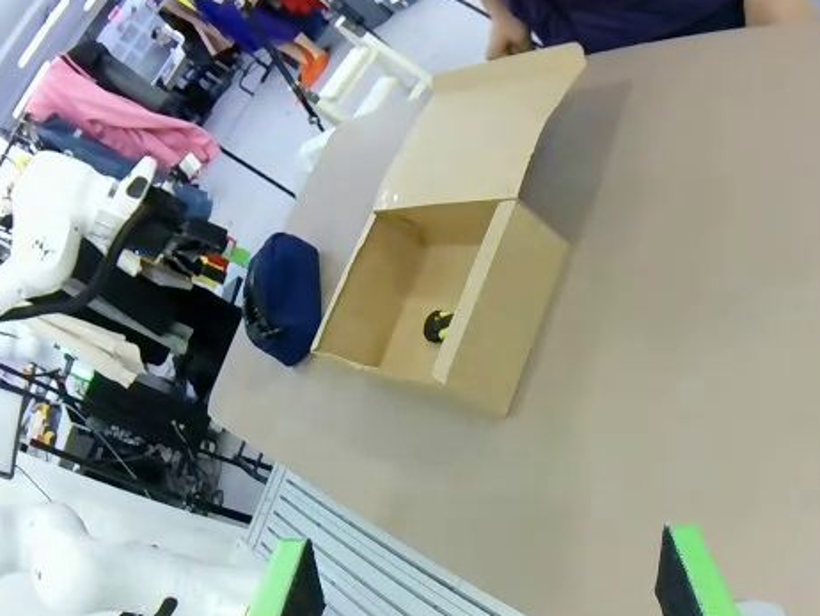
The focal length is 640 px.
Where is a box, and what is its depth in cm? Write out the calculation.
Location: (451, 242)
Opposite edges: (409, 382), (534, 54)
Apparent size = √((534 - 409)² + (382 - 54)²) = 351 px
Real size ≈ 38.9 cm
Distance from the camera = focal length · real size / apparent size = 640 · 38.9 / 351 = 70.9 cm
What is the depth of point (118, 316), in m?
1.821
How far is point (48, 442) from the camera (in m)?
2.766
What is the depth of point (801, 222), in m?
0.452
